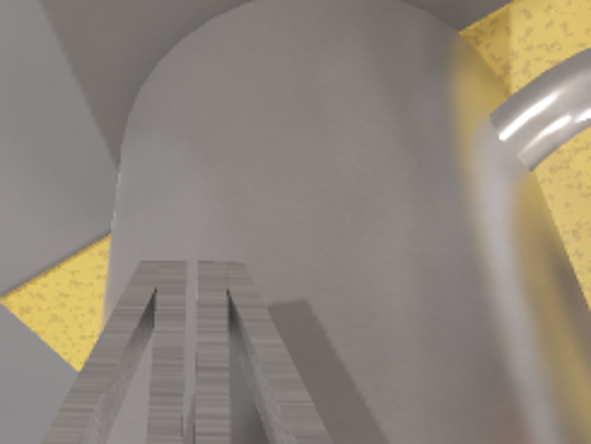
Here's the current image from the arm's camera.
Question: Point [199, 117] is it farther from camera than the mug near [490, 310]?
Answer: yes

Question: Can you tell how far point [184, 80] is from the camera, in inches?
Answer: 6.2 in

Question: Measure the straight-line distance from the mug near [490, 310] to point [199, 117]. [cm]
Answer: 5.3 cm

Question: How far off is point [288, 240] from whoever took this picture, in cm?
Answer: 11.9 cm

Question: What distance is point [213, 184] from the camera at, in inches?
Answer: 5.2 in

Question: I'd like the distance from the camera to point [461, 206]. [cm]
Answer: 12.7 cm

